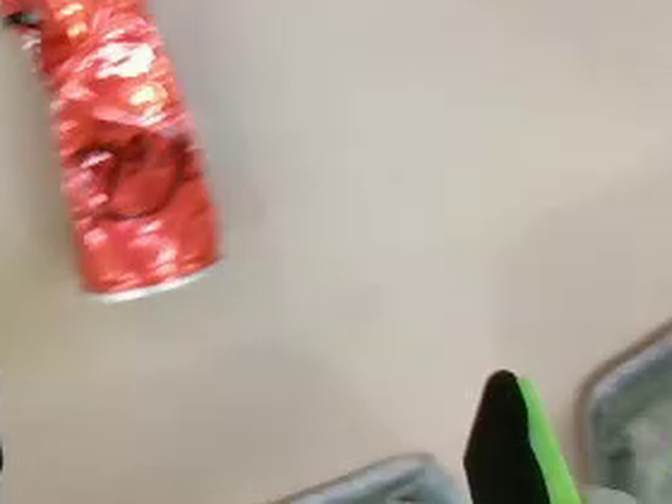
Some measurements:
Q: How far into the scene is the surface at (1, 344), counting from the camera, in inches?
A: 12.4 in
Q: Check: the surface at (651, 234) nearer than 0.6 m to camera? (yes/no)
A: yes
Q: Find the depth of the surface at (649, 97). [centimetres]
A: 38.7 cm
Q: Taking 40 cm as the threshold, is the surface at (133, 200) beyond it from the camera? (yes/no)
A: no
